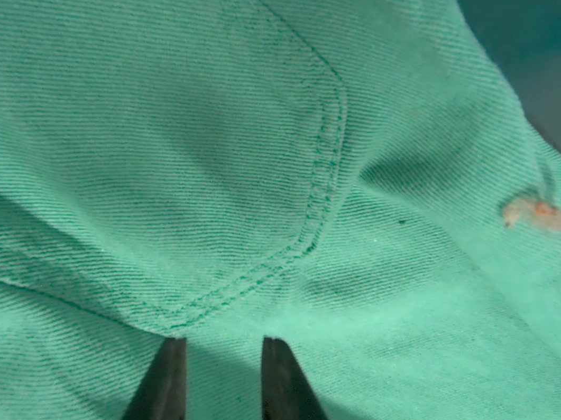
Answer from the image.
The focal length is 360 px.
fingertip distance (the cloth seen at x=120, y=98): 3.1 inches.
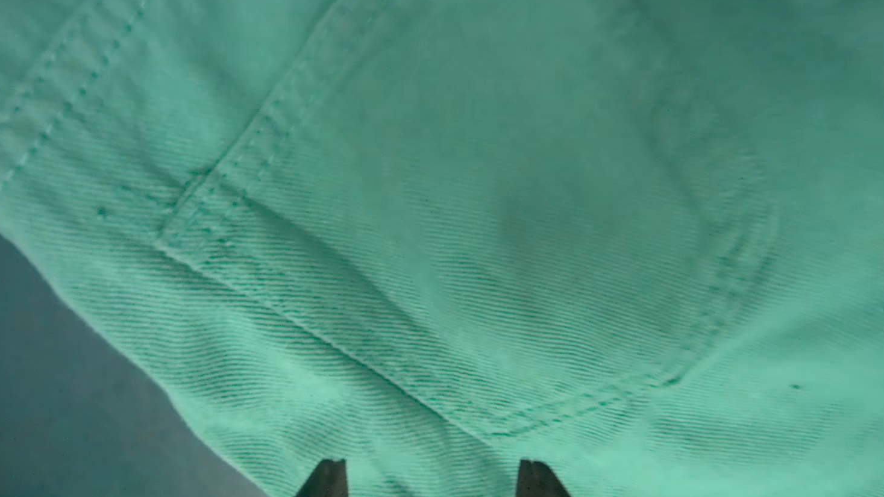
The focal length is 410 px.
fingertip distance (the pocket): 2.9 inches.
